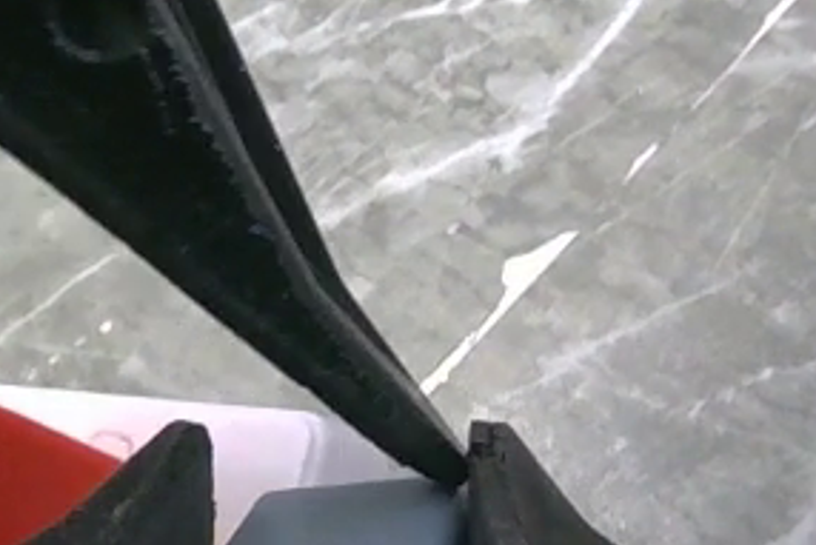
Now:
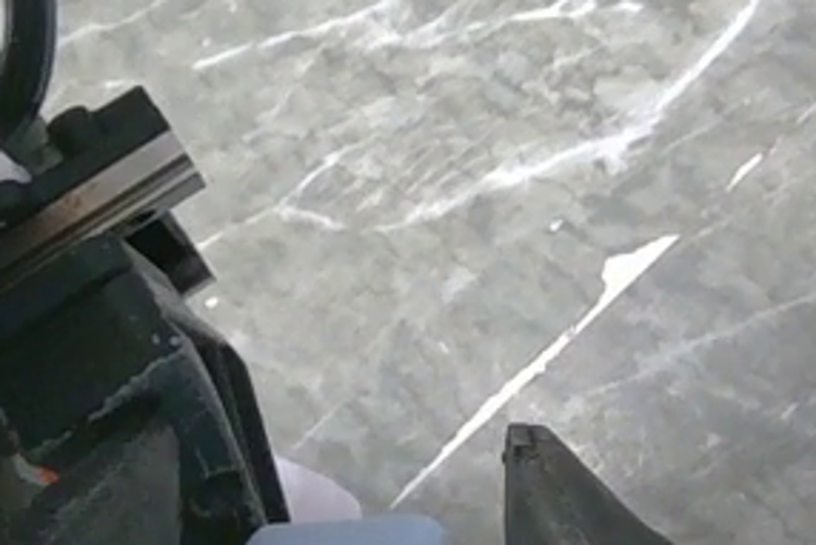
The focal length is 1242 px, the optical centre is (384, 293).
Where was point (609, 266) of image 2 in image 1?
[508, 268]
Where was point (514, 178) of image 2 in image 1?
[409, 181]
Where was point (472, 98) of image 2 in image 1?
[362, 101]
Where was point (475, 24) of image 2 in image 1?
[363, 25]
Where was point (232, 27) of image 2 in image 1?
hidden
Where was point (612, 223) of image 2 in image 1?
[510, 223]
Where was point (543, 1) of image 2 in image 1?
out of view
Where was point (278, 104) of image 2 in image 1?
hidden
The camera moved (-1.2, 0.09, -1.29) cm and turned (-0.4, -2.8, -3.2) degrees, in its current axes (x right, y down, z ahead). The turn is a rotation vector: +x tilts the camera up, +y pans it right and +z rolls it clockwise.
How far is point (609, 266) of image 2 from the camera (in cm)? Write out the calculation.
In image 1: (508, 268)
Lens distortion: small
With the camera's turn undone = (508, 268) rotated by (0.4, 2.8, 3.2) degrees = (571, 268)
Disparity in x = 571 − 609 = -38 px
Pixels from centre = 571 − 384 = 187 px
Depth = (focal length × move right − pixels from centre × move ahead) / disparity = (1242 × (-1.2) − 187 × (-1.29)) / (-38) = (-1490.4 − (-241.23)) / (-38) = -1249.17 / (-38) = 32.9 cm
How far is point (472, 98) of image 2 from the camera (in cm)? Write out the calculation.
In image 1: (362, 101)
Lens distortion: small
With the camera's turn undone = (362, 101) rotated by (0.4, 2.8, 3.2) degrees = (434, 93)
Disparity in x = 434 − 472 = -38 px
Pixels from centre = 434 − 384 = 50 px
Depth = (focal length × move right − pixels from centre × move ahead) / disparity = (1242 × (-1.2) − 50 × (-1.29)) / (-38) = (-1490.4 − (-64.5)) / (-38) = -1425.9 / (-38) = 37.5 cm
